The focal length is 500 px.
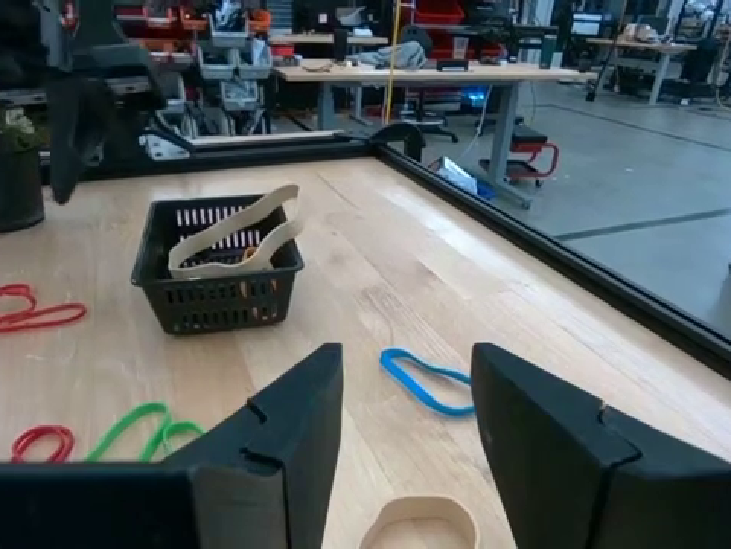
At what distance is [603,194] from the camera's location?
3.291m

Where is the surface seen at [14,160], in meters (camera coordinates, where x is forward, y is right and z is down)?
(0.454, -0.329, -0.106)

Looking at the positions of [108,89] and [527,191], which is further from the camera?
[527,191]

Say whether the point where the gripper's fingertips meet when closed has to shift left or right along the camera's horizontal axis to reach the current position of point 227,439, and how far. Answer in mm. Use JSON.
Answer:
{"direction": "left", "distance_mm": 26}

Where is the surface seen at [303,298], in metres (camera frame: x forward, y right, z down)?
(0.409, -0.051, 0.020)

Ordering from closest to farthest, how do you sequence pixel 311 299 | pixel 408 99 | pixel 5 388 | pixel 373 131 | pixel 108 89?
pixel 5 388, pixel 108 89, pixel 311 299, pixel 373 131, pixel 408 99

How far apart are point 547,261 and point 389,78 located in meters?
2.059

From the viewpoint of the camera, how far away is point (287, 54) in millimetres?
2462

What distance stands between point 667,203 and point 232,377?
11.619 feet

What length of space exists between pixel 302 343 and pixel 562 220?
277.8 cm

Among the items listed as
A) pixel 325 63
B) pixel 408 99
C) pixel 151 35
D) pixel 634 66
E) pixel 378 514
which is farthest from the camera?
pixel 634 66

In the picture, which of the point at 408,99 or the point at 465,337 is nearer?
the point at 465,337

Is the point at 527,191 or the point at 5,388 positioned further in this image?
the point at 527,191

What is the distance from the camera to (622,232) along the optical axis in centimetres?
273.4

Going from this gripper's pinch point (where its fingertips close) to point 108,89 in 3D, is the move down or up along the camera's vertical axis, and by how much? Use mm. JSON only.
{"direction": "up", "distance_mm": 144}

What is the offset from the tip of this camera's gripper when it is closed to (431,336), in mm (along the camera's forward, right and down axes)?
(261, 41, 27)

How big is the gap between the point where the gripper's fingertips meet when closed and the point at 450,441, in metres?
0.190

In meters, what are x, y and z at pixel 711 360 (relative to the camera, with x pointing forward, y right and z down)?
(0.349, 0.244, 0.061)

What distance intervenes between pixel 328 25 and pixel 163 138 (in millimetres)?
3060

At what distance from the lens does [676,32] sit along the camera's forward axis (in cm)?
505.2

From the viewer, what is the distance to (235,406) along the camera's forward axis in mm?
295

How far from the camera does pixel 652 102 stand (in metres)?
5.623

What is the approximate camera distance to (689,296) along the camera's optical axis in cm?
215.6

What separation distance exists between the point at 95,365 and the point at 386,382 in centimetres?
19.3

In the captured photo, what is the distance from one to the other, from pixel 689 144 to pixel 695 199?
1627 mm

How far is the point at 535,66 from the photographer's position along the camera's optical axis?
9.638ft

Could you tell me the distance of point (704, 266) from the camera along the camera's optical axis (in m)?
2.416
